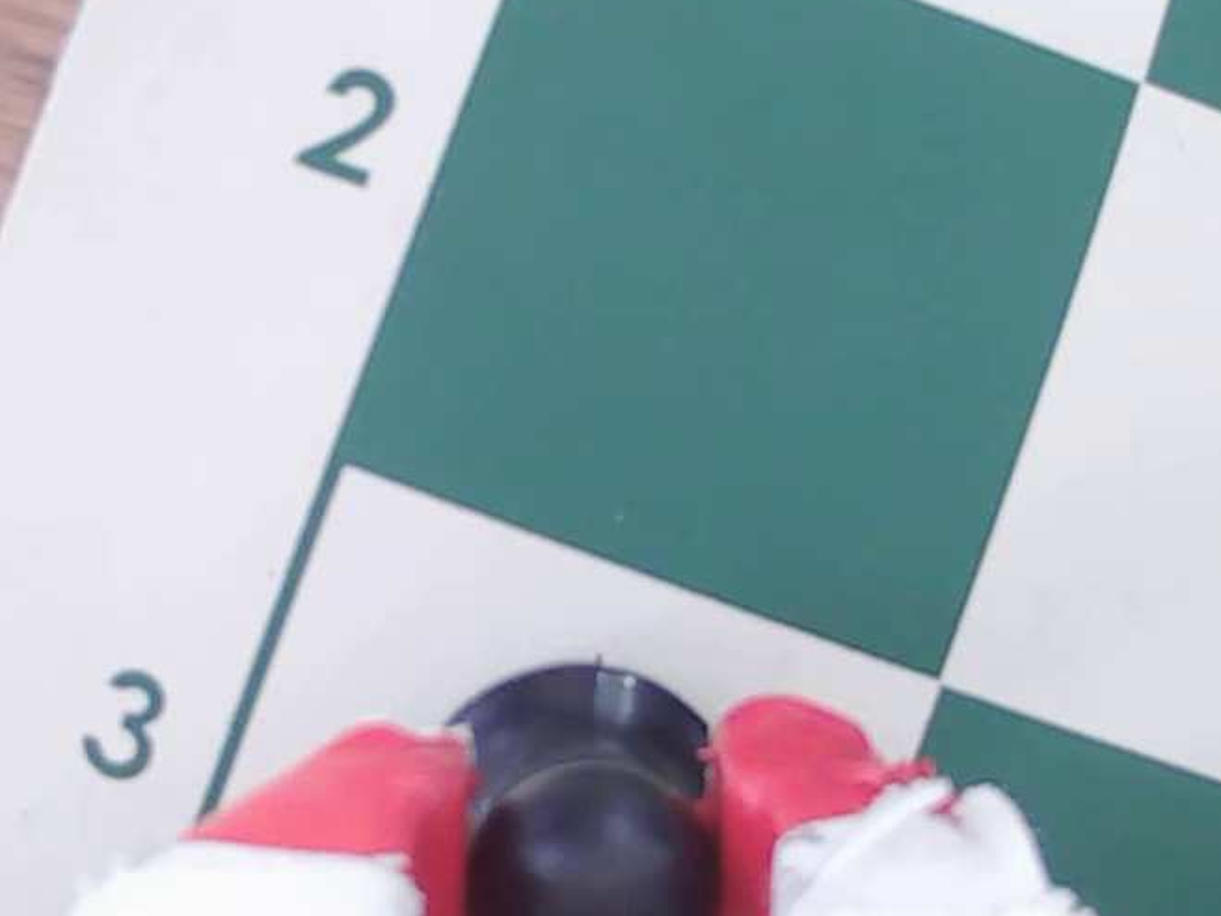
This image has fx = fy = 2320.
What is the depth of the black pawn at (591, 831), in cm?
10.9
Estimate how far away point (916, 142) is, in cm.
13.3
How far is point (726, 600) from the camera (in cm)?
13.0
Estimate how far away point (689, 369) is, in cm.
13.2
